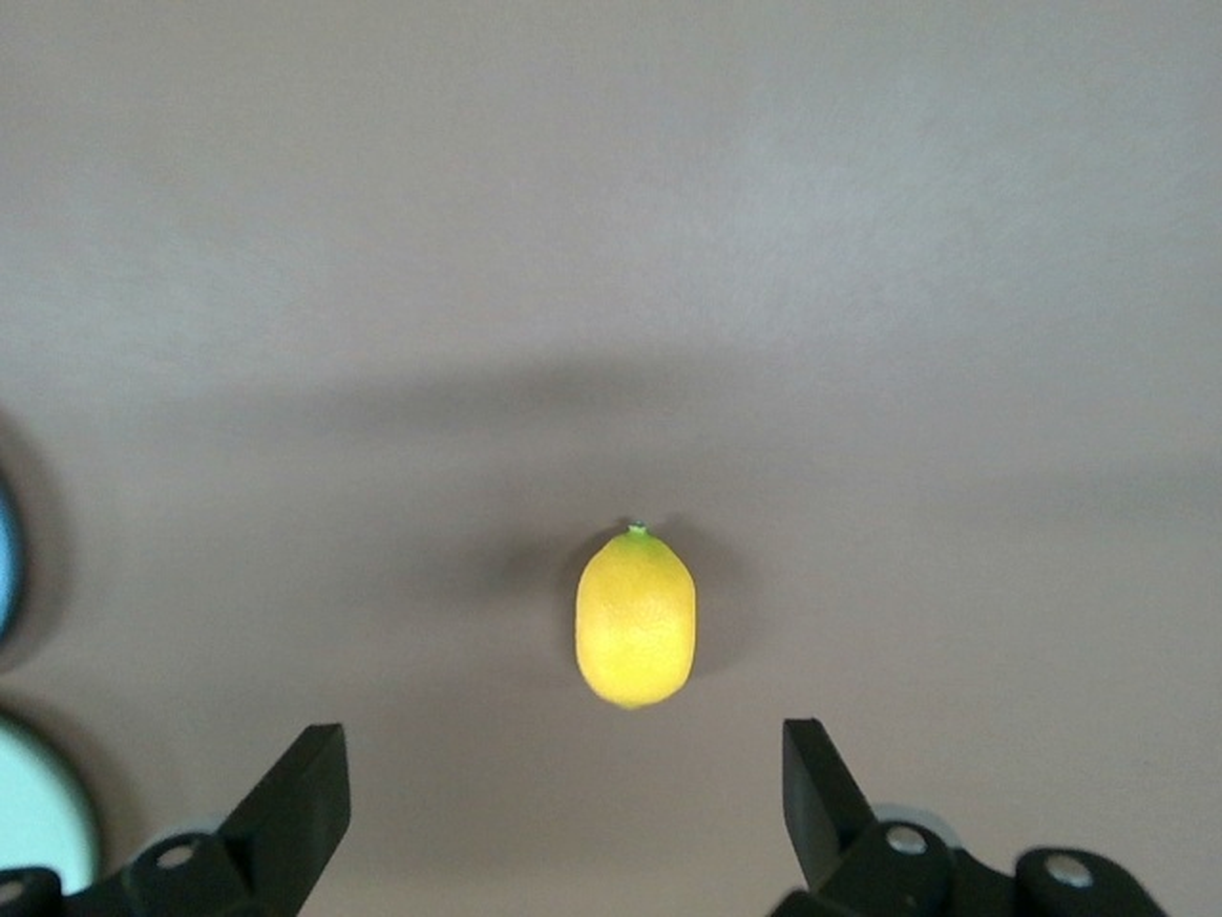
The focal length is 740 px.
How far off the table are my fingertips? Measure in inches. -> 9.0 inches.
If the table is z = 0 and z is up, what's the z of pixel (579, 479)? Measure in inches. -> 0.0 inches.
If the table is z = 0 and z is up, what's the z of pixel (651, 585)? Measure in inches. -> 1.7 inches.
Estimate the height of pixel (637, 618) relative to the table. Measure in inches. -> 2.1 inches.
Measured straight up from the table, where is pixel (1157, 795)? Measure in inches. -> 0.0 inches.
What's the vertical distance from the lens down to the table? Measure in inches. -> 14.7 inches.
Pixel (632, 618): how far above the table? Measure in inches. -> 2.1 inches.
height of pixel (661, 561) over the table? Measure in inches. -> 1.2 inches.
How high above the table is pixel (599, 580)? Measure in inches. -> 1.7 inches.
